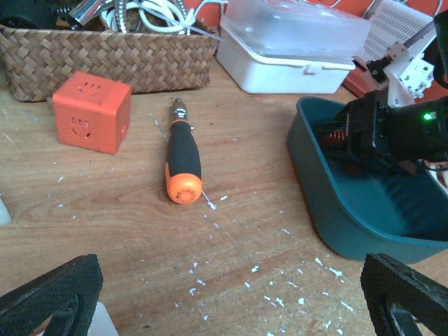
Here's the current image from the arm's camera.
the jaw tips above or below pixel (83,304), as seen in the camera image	above
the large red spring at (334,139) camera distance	32 cm
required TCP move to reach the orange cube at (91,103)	left 13 cm, then up 2 cm, then forward 19 cm
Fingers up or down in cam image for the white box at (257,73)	up
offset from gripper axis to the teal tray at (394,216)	right 22 cm, then down 14 cm
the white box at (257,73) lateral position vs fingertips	right 4 cm
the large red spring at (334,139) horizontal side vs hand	right
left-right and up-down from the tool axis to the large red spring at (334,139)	right 12 cm, then down 3 cm
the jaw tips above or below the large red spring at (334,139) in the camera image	below
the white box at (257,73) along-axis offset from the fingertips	42 cm
